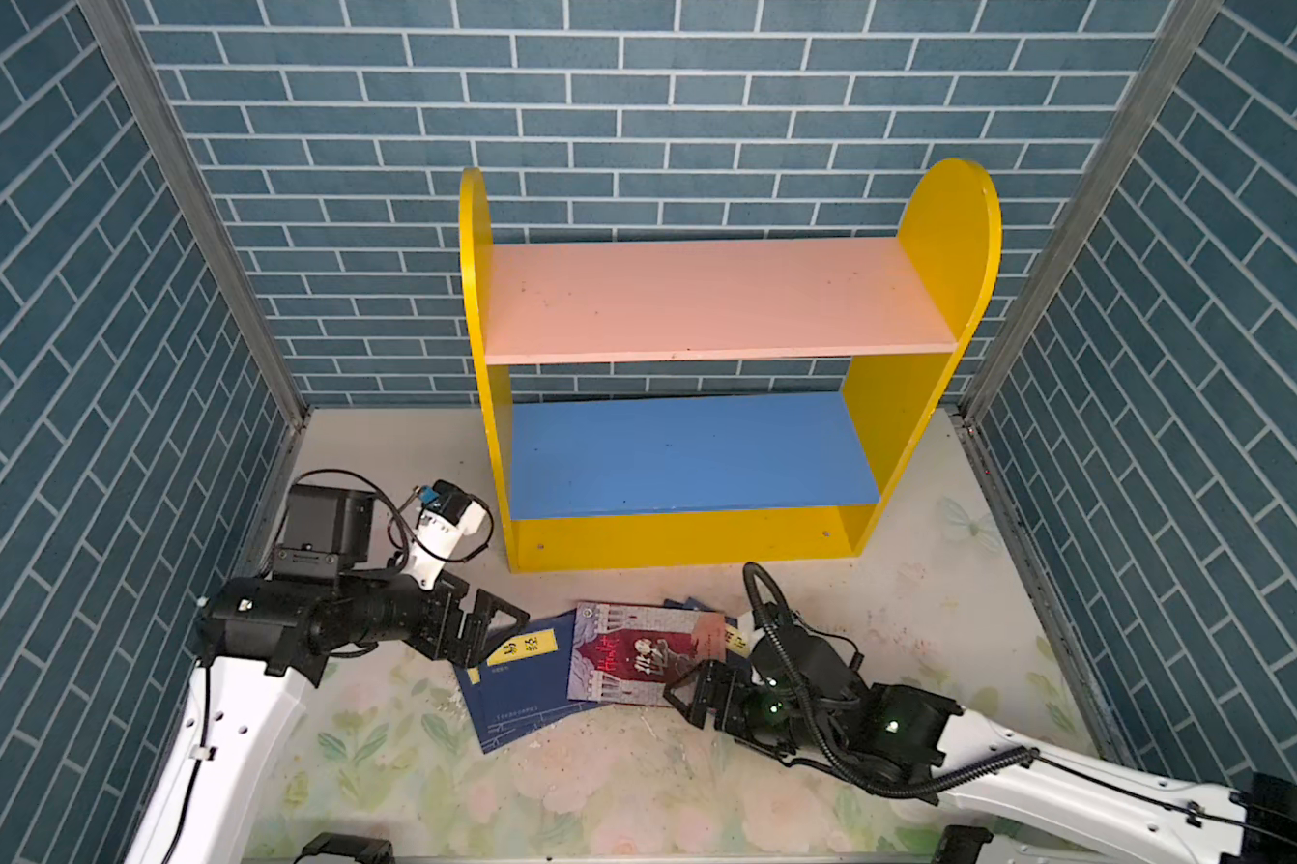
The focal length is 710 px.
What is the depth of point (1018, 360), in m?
1.168
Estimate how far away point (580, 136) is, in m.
0.919
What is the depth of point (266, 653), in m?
0.464
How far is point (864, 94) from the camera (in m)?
0.879
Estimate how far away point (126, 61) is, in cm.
82.7
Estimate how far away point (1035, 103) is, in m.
0.899
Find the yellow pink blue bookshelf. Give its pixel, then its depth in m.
(596, 480), 0.939 m
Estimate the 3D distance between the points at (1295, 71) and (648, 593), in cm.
89.0
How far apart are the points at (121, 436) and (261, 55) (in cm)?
48.1
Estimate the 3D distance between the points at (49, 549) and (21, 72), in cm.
46.9
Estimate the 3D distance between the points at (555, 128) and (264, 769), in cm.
79.2
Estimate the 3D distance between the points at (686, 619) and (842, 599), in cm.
23.8
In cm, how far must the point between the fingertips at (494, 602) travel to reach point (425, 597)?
10.4
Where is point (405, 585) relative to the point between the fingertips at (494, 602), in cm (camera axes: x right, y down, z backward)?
-6.1, -3.3, 9.8
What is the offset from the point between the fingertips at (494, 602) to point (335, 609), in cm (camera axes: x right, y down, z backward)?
-8.3, -3.1, 19.9
